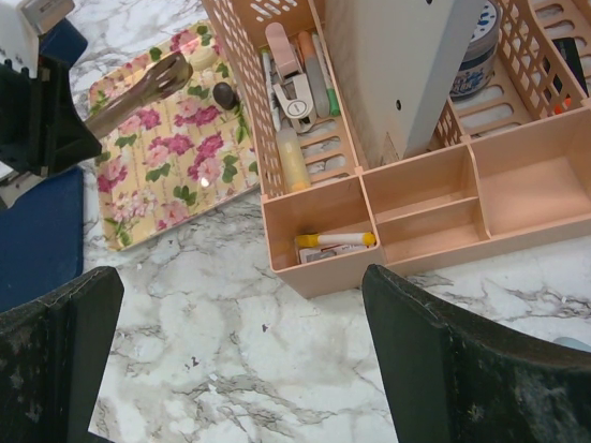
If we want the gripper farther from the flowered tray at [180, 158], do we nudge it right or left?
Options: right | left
right
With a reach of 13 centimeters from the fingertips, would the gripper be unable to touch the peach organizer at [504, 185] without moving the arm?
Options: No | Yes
Yes
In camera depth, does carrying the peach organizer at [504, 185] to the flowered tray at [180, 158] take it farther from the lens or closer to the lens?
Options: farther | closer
farther
